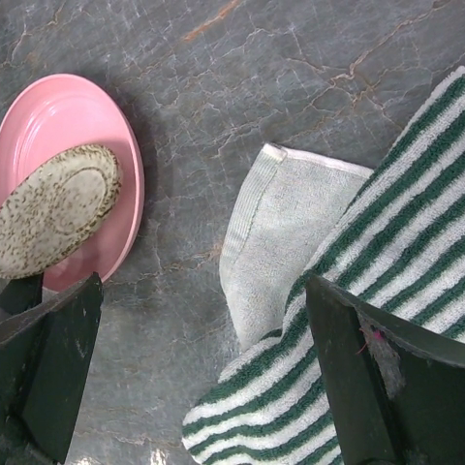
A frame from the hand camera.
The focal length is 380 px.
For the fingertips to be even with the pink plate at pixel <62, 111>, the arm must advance 0.241 m.
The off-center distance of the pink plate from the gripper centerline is 0.136 m to the left.
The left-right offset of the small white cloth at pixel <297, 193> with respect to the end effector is 0.063 m to the right.
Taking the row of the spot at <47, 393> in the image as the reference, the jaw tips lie above it.
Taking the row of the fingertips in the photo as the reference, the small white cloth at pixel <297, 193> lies above it.
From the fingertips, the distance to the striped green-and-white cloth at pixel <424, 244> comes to 0.143 m.
